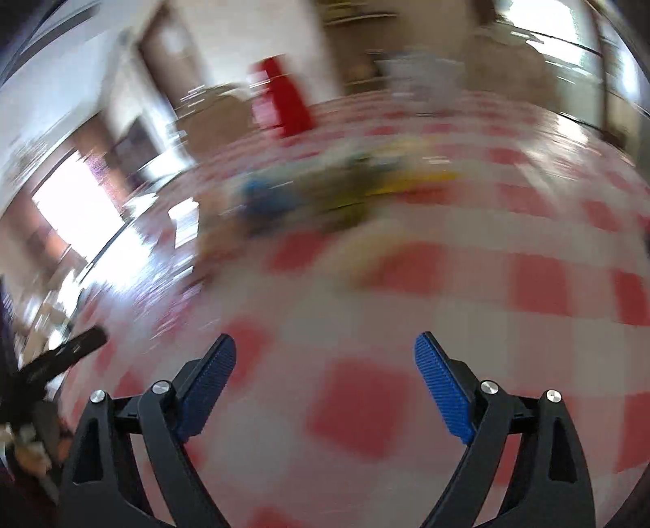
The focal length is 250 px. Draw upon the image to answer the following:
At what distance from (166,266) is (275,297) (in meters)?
0.23

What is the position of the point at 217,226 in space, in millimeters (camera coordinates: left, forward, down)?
(118, 249, -46)

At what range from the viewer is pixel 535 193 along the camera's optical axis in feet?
0.64

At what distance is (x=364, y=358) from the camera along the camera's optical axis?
15.0 cm

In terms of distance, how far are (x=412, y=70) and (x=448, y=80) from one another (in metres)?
0.08

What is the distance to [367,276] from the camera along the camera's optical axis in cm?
19.5

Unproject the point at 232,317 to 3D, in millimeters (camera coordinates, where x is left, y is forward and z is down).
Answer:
(84, 210, 42)

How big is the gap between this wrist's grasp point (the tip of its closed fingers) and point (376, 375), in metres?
0.04

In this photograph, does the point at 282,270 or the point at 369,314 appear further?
the point at 282,270

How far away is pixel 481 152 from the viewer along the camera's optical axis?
276 millimetres

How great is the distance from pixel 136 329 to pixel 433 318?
0.33 meters

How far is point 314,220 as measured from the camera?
0.886ft

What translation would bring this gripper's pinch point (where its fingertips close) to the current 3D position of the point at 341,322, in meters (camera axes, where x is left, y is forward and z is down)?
(-0.010, 0.045, 0.001)

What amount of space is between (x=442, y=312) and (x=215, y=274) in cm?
23.2

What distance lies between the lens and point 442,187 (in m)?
0.24

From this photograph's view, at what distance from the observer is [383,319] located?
0.17 metres

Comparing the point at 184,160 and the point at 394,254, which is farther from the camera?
the point at 184,160

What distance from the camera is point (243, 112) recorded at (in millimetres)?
1142

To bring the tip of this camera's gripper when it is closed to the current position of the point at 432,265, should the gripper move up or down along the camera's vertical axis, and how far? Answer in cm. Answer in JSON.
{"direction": "up", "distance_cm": 3.9}

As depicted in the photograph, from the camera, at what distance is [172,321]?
23.2 cm

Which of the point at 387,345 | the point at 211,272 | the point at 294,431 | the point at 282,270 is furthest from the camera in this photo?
the point at 211,272

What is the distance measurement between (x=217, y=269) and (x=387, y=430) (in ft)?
0.78

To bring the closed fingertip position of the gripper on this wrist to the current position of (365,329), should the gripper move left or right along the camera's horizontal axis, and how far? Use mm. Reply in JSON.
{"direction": "right", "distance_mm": 25}

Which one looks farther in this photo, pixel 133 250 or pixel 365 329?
pixel 133 250

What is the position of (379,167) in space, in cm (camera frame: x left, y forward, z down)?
(-5.5, 23.9, -10.6)

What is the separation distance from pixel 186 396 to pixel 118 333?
31.6 centimetres

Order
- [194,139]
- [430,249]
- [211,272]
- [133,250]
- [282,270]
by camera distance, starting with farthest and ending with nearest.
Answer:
[194,139], [133,250], [211,272], [282,270], [430,249]
